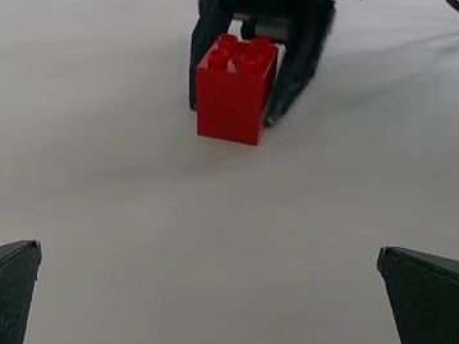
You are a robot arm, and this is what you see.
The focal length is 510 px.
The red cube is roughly 3.6 cm across.
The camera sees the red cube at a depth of 23.9 cm.
